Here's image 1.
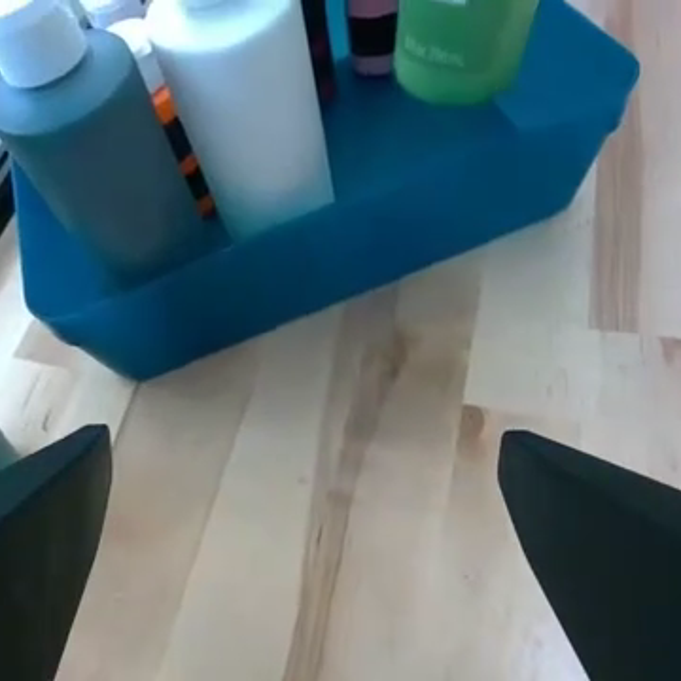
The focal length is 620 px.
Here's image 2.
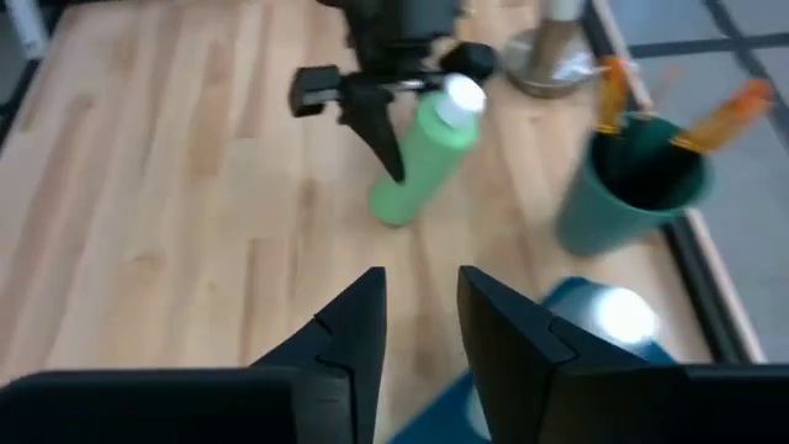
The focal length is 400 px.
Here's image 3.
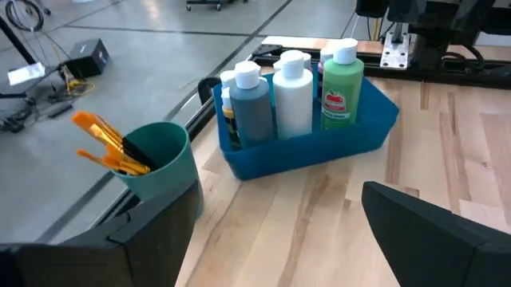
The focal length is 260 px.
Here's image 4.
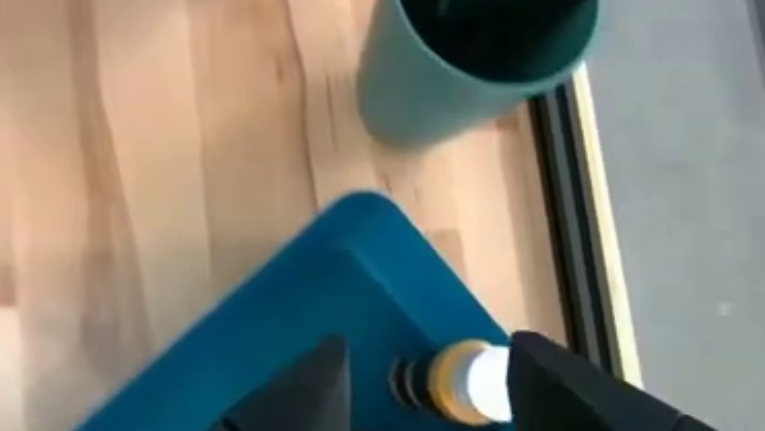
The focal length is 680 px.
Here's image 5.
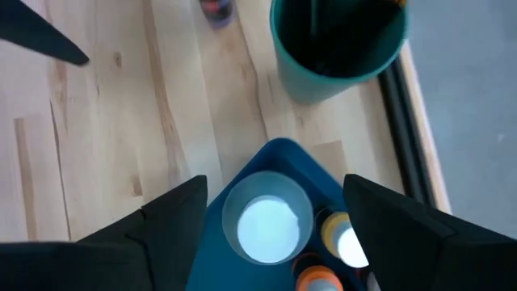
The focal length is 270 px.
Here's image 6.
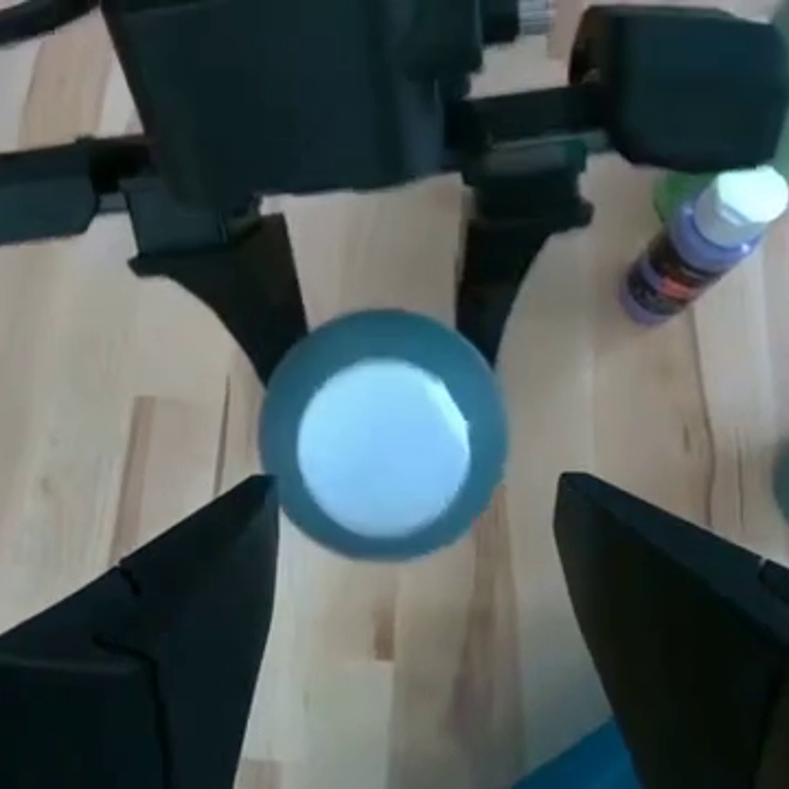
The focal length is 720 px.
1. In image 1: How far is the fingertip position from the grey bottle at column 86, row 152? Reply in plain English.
Looks like 0.124 m.
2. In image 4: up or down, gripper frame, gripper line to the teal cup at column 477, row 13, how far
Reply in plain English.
Jog 0.052 m up.
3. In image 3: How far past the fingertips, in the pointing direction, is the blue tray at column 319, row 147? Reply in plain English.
Close to 0.243 m.
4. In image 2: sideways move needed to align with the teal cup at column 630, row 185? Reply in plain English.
It comes to 0.184 m to the right.
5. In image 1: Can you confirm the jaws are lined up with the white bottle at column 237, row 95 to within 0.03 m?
no
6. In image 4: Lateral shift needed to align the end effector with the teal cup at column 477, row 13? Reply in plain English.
Maybe 0.032 m to the right.
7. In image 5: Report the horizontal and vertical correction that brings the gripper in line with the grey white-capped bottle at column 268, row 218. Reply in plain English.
Approximately 0.006 m to the left and 0.015 m down.
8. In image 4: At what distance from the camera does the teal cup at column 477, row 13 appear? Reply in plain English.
0.299 m or so.
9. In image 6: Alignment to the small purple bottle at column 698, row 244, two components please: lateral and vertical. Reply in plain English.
Approximately 0.121 m to the right and 0.011 m up.
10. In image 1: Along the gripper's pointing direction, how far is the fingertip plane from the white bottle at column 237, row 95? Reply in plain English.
0.110 m ahead.
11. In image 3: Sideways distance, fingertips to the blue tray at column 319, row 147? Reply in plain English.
Estimate: 0.076 m to the right.
